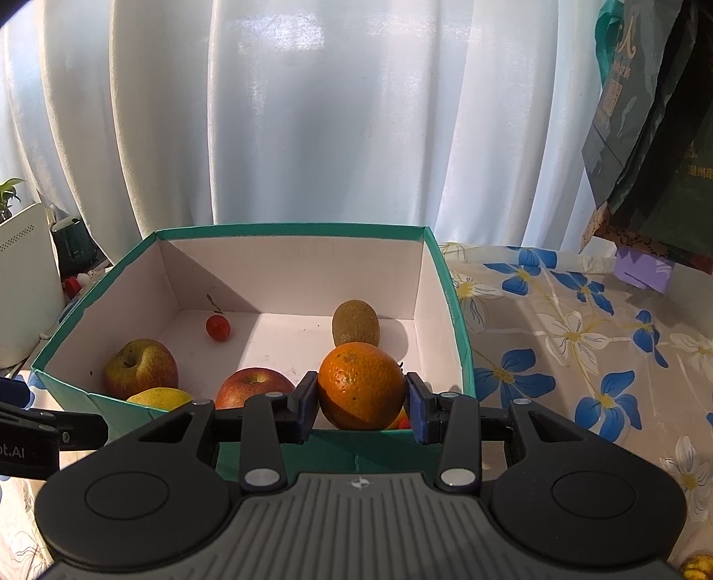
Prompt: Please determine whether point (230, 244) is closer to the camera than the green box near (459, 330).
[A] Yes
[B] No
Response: B

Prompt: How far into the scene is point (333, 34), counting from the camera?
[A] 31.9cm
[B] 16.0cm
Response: A

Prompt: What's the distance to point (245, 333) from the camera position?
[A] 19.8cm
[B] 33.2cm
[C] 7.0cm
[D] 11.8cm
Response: B

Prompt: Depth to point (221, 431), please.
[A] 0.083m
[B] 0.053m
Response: A

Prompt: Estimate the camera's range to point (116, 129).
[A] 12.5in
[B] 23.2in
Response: A

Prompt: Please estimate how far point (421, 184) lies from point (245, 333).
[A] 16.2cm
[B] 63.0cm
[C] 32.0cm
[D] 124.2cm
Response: C

